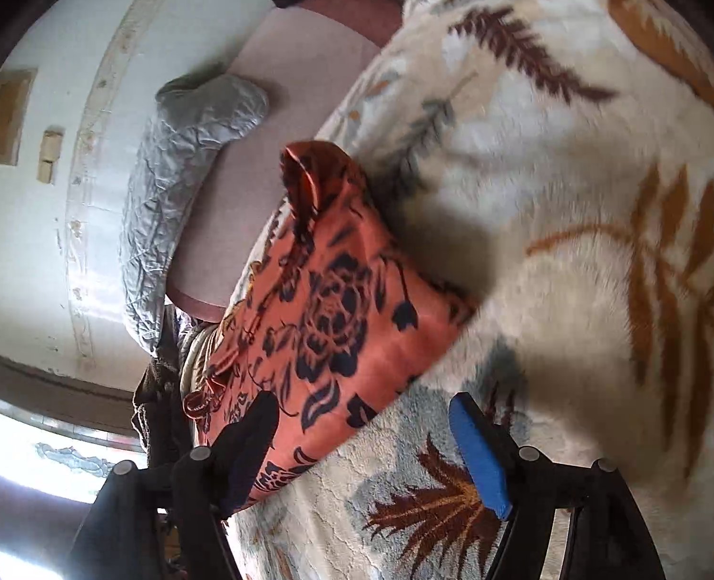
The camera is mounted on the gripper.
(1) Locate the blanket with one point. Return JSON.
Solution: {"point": [568, 290]}
